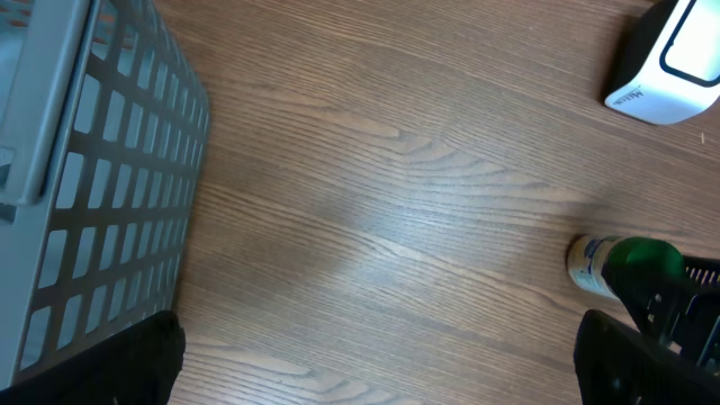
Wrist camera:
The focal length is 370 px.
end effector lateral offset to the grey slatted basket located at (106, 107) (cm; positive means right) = -12.1
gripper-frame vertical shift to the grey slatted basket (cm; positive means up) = +3.7
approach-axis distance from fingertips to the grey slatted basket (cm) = 10.4
